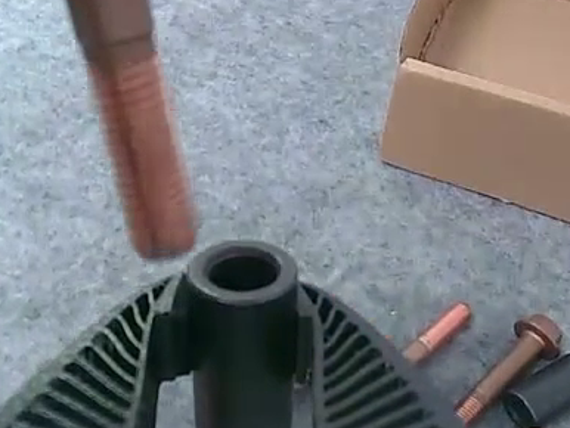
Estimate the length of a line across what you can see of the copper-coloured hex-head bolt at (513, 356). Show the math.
Real size: about 4.6 cm
Edge pixels: (472, 390), (556, 323)
Size in pixels = sqrt((556 - 472)^2 + (390 - 323)^2) = 107 px
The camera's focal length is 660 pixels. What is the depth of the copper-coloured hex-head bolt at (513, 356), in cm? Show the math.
Distance = focal length * real size / size in pixels = 660 * 4.6 / 107 = 28.4 cm
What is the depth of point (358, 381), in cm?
10.0
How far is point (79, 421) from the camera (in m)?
0.090
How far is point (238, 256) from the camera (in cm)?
12.9
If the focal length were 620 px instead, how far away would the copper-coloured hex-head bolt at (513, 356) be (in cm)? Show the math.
Distance = focal length * real size / size in pixels = 620 * 4.6 / 107 = 26.7 cm
